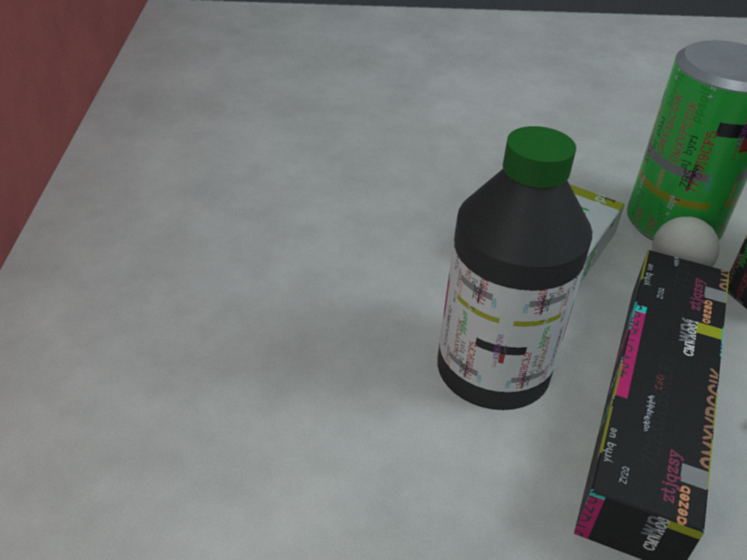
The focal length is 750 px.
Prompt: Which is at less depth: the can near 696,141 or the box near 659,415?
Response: box

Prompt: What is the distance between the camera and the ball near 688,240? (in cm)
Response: 45.6

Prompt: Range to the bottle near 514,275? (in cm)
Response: 33.5

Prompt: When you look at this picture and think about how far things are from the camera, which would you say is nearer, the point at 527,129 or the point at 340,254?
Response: point at 527,129

